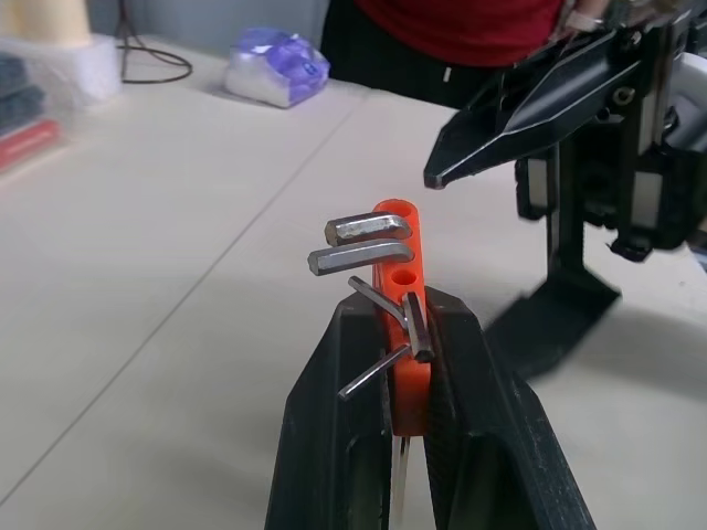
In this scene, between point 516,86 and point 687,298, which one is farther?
point 687,298

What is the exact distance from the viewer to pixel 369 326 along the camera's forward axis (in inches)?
3.06

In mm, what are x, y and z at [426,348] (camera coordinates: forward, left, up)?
(70, -12, -13)

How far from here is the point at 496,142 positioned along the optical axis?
95 mm

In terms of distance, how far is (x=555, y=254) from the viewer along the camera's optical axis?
165mm

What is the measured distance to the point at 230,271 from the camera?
0.285m

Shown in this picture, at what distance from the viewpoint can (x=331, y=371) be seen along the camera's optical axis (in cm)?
6.8

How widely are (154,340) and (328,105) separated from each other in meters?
0.436

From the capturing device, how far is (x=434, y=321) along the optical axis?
7.8 centimetres

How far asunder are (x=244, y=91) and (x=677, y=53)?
1.632 feet

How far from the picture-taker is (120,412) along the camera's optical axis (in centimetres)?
19.5

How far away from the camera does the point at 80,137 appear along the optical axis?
1.292 ft

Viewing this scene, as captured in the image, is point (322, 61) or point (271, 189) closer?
point (271, 189)

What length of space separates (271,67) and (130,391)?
42.6 centimetres

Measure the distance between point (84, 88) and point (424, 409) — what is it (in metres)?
0.484

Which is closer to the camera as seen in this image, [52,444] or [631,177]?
[631,177]

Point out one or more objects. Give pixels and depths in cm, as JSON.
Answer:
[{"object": "hex key holder", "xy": [410, 393], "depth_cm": 7.3}]

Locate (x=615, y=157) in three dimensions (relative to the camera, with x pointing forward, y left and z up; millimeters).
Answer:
(140, -84, 36)
